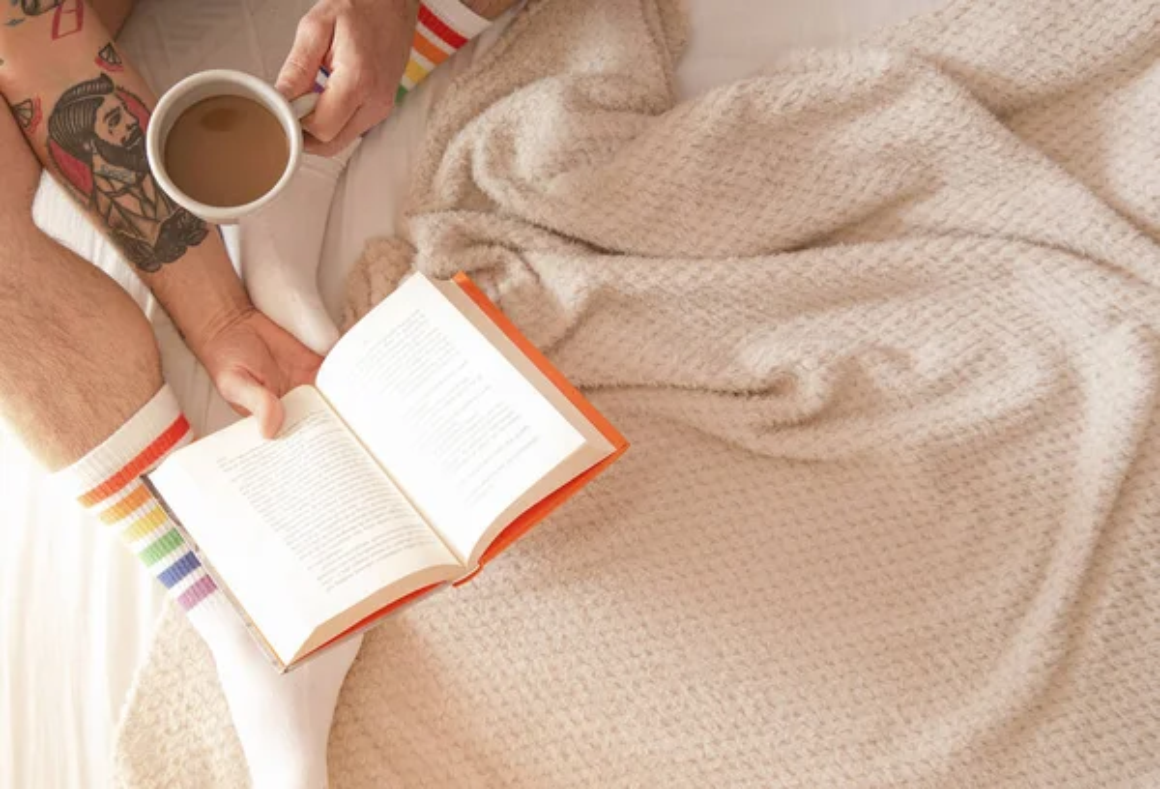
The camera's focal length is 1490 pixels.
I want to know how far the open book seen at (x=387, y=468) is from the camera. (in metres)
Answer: approximately 0.982 m
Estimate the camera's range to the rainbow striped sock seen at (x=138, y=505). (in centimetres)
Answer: approximately 104.9 cm
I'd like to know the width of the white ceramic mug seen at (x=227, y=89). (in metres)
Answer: approximately 0.091 m
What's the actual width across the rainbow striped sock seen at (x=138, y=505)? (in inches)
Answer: approximately 3.4 in
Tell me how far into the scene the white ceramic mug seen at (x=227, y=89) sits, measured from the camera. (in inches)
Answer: approximately 36.7 in
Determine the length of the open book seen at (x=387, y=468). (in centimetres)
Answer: approximately 25.9 cm
